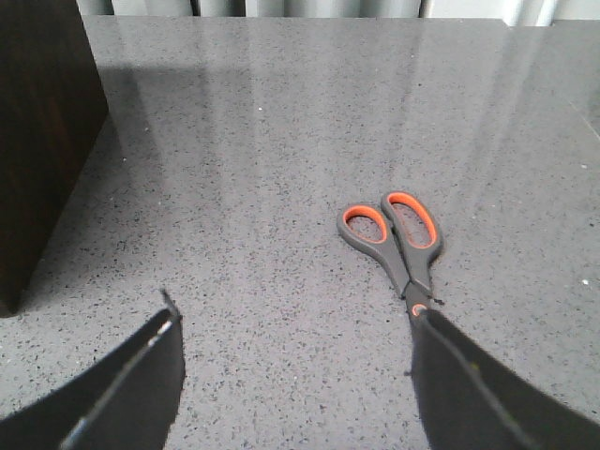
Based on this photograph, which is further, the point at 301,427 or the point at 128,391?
the point at 301,427

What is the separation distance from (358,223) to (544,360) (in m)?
0.16

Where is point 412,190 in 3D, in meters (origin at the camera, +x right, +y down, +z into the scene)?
(0.097, -0.022, 0.406)

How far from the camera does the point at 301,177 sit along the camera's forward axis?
416 millimetres

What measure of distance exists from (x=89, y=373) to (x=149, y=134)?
40.6 cm

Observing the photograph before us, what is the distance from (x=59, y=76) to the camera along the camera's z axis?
0.37 meters

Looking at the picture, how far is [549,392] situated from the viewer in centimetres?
27.8

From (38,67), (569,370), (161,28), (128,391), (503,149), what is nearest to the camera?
(128,391)

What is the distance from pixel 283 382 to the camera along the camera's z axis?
279 mm

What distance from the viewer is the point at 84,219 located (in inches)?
14.58

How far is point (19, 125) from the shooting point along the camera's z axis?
0.31 metres

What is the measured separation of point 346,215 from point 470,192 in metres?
0.12

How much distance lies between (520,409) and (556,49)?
0.67 meters

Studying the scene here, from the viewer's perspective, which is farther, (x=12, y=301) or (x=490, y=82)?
(x=490, y=82)

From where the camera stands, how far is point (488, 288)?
0.33 metres

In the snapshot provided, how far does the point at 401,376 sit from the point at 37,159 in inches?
11.54

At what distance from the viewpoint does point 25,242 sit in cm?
32.0

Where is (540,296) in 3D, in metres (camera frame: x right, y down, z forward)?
(0.168, 0.058, 0.327)

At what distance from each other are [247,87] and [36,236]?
0.28m

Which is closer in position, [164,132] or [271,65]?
[164,132]

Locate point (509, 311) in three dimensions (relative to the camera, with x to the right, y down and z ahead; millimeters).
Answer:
(142, 66, 318)

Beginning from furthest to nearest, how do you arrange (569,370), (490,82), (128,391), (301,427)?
(490,82), (569,370), (301,427), (128,391)

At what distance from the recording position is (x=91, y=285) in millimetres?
325
